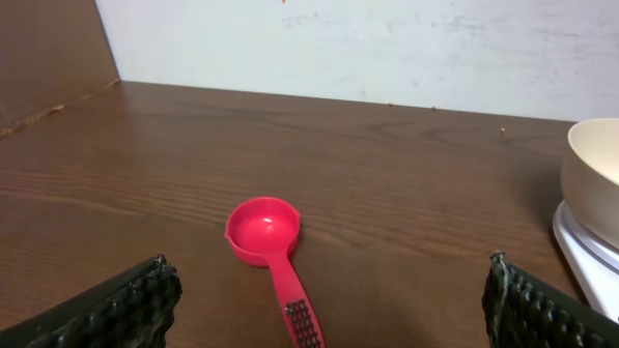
depth from camera for the bowl at [614, 155]
I need it in centimeters. No need to be exact. Tell me briefly.
=> About 34 cm from the camera.
Left or right of the claw is the bowl at [614, 155]? Tell me briefly.
=> Right, judging by the image.
With 40 cm more along my pointing direction, would I still be short of the scoop at [263, 220]? Yes or no?
=> No
How far sideways must you move the gripper to be aligned with the scoop at [263, 220] in centimeters? No need to be exact. Tell me briefly.
=> Should be 7 cm to the left.
